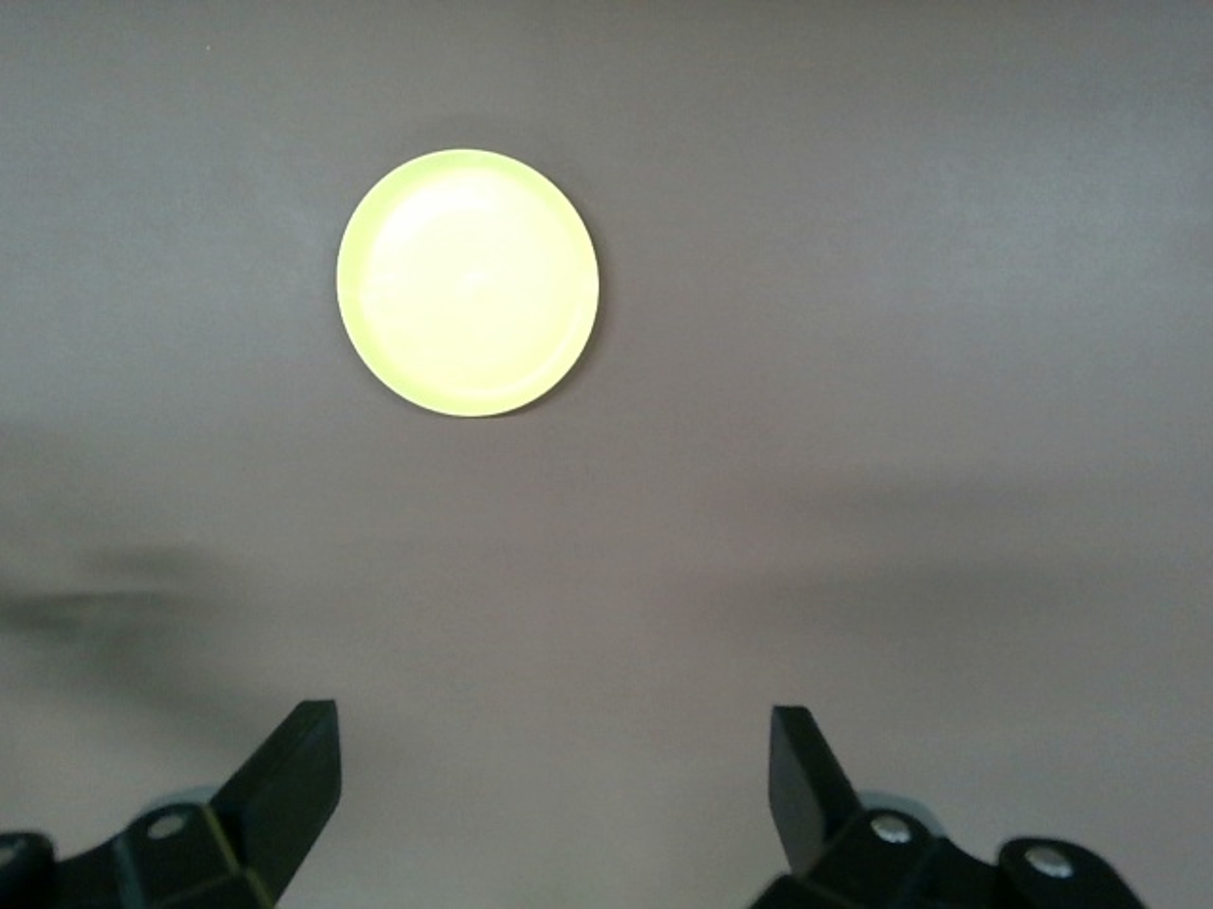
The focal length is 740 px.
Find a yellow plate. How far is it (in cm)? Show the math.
Position in the image: (465, 260)
Edges: (468, 150), (468, 415)
Apparent size = 415 - 150 = 265 px
Actual size ≈ 18.4 cm
Distance from the camera = focal length · actual size / apparent size = 740 · 18.4 / 265 = 51.4 cm
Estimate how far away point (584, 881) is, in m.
0.61
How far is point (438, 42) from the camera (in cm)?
50.5
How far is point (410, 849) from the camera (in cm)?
60.6
